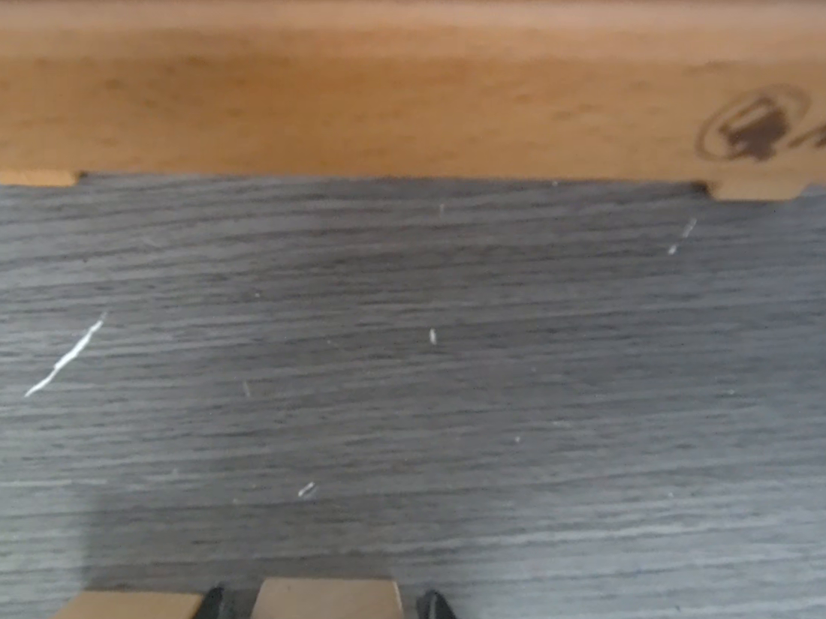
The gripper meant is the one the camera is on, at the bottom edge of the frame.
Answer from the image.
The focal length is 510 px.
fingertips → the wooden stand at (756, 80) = 98 mm.
